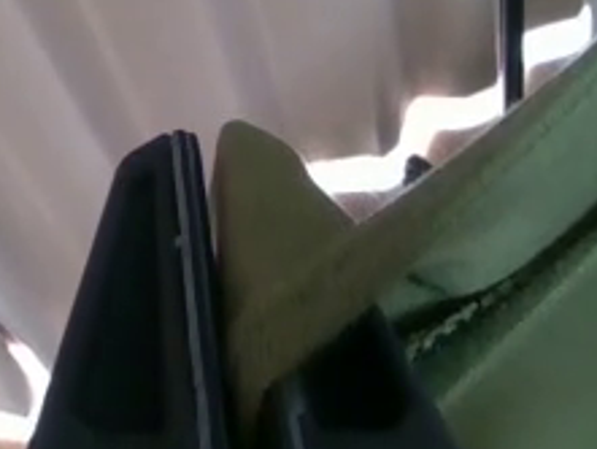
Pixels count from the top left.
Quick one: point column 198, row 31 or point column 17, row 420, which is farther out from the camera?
Point column 17, row 420 is further.
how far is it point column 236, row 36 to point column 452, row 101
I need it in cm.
Around 45.1 cm.
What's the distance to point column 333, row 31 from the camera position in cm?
112.6 cm from the camera.
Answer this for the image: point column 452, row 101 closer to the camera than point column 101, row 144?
No.
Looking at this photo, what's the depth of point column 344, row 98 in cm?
I'd say 121.9 cm.
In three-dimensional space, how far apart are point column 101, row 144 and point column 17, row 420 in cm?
Roughly 43.1 cm.
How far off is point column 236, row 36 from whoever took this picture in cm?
About 103.0 cm from the camera.
